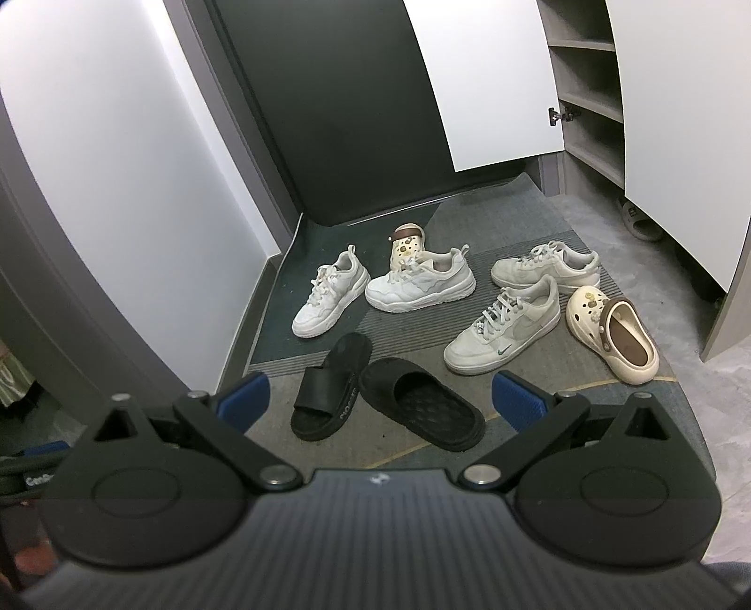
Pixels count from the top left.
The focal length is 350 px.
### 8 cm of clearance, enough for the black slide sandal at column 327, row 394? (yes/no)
no

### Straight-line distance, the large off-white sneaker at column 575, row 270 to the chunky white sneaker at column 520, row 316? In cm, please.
19.0

